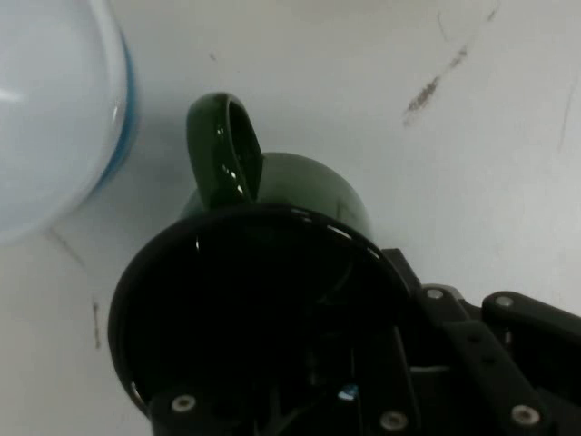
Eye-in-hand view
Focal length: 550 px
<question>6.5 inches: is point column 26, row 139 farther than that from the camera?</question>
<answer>Yep</answer>
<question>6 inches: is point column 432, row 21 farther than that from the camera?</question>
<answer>Yep</answer>
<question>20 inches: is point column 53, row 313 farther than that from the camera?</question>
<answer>Nope</answer>
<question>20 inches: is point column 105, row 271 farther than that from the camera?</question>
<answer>Nope</answer>
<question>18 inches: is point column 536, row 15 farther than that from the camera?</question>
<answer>Nope</answer>
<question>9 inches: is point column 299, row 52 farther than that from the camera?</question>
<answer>Yep</answer>
